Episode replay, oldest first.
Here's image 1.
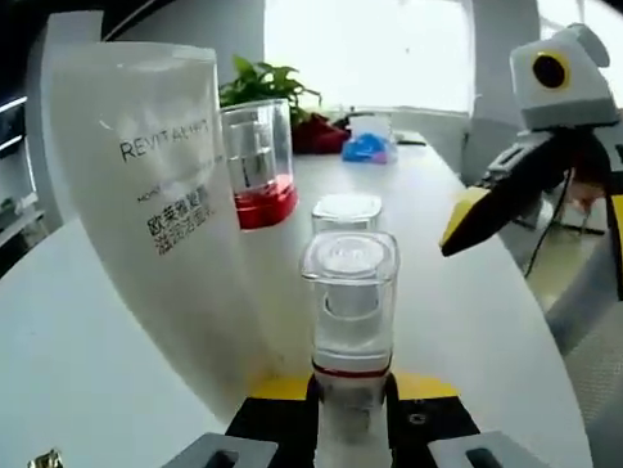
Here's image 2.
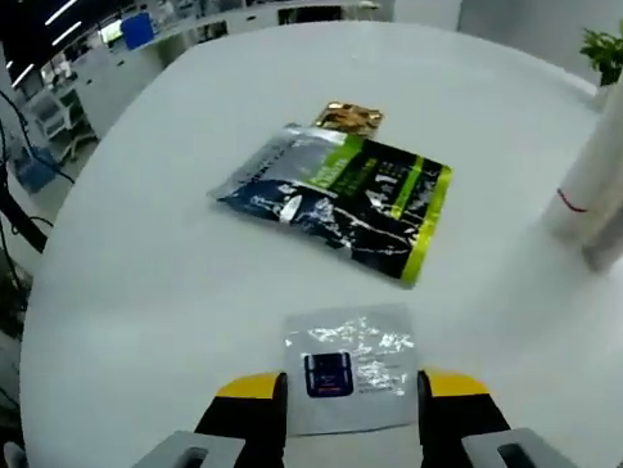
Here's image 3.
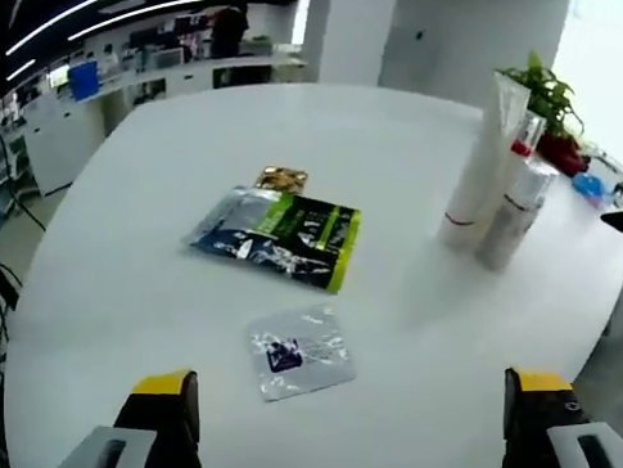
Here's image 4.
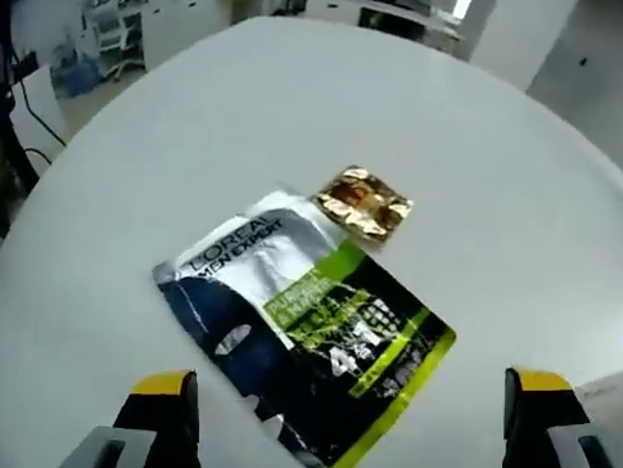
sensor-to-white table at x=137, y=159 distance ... 8.5 in
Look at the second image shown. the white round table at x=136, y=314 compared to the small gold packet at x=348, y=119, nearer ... the white round table
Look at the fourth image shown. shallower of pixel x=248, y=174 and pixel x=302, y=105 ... pixel x=248, y=174
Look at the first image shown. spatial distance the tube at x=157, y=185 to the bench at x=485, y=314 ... 9.8 in
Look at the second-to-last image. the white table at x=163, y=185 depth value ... 13.2 in
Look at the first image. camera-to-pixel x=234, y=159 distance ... 3.9 in
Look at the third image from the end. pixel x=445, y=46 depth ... 20.2 in
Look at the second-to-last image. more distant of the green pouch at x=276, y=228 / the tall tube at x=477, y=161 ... the green pouch
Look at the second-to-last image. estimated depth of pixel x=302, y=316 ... 7.8 in
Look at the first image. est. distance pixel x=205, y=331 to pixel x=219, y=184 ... 1.6 in
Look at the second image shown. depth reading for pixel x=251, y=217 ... 7.4 in
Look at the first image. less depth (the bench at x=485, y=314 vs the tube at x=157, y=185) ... the tube
